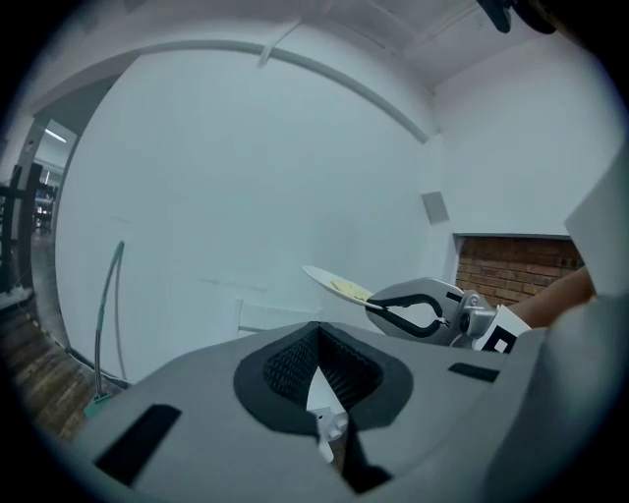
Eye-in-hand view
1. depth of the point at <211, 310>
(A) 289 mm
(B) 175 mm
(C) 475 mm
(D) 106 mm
C
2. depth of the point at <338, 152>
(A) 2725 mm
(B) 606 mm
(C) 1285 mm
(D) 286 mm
B
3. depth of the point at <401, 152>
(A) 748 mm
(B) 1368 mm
A
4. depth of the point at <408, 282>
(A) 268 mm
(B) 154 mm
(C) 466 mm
B
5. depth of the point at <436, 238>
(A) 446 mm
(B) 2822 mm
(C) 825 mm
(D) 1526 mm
C
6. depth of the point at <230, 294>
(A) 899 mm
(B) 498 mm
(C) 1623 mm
B
